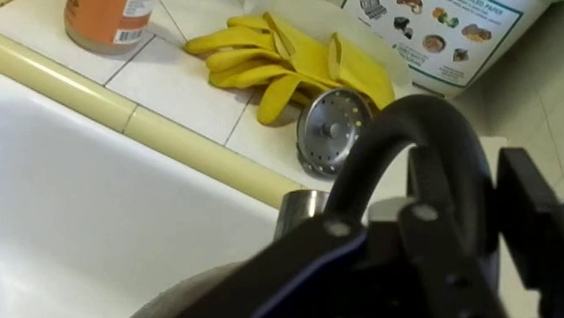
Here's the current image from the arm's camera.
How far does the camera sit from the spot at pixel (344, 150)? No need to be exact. roughly 55 centimetres
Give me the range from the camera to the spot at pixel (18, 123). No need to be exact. roughly 50 centimetres
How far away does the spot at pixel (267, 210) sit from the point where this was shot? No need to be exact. roughly 52 centimetres
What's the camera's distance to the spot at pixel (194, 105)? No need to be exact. roughly 55 centimetres
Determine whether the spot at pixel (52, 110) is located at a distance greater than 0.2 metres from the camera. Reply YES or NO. YES
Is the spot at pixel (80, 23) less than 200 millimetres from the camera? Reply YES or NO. NO
